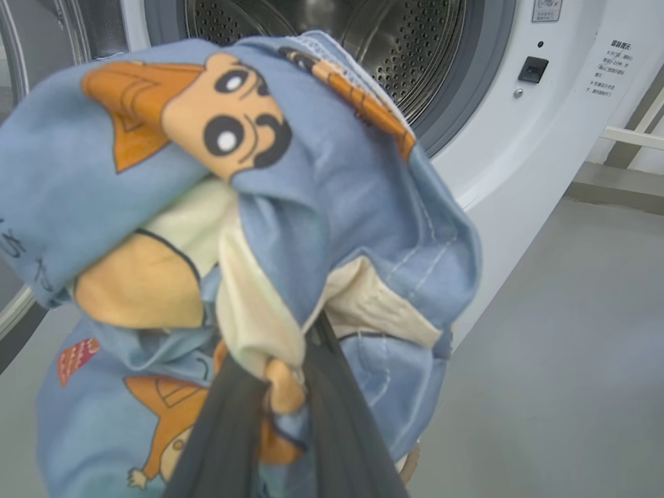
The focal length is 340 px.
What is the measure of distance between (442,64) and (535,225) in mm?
214

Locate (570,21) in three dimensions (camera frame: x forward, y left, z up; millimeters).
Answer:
(297, -202, 193)

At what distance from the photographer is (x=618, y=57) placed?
12.01 inches

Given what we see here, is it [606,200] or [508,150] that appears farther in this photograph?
[606,200]

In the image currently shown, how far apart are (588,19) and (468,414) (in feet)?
1.64

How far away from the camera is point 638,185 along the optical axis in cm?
129.0

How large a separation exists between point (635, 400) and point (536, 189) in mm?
487

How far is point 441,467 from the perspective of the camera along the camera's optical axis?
46.5 cm

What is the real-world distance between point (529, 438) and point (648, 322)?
48.5 cm

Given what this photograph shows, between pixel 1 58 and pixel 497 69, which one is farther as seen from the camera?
pixel 497 69

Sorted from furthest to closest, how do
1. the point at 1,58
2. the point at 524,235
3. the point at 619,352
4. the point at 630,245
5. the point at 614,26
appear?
the point at 630,245, the point at 619,352, the point at 524,235, the point at 614,26, the point at 1,58

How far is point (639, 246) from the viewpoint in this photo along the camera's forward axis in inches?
41.44

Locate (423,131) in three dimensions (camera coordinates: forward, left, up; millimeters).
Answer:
(363, -93, 122)

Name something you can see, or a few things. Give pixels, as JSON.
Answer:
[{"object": "clothes", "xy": [239, 208]}]

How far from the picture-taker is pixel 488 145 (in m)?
0.37

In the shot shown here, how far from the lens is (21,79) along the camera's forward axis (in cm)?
17.8

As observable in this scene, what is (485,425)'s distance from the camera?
525mm

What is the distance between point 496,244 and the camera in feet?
1.42
